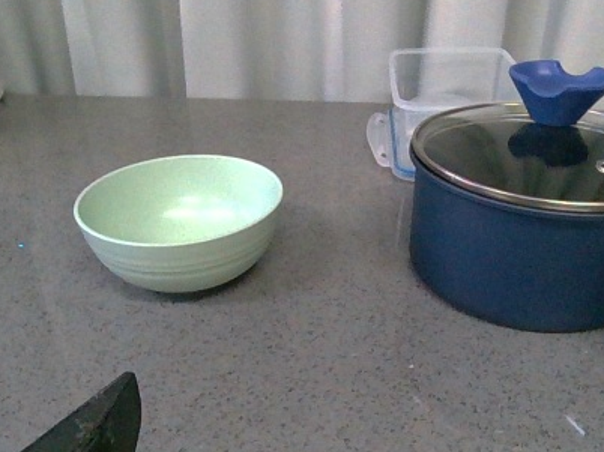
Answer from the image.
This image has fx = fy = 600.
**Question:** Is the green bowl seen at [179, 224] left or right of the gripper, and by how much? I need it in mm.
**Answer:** Lining my fingers up with the green bowl seen at [179, 224] takes a sideways move of 119 millimetres to the left.

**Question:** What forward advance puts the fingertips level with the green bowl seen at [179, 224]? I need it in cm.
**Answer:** To be level with the green bowl seen at [179, 224], the gripper must still advance 32.5 centimetres.

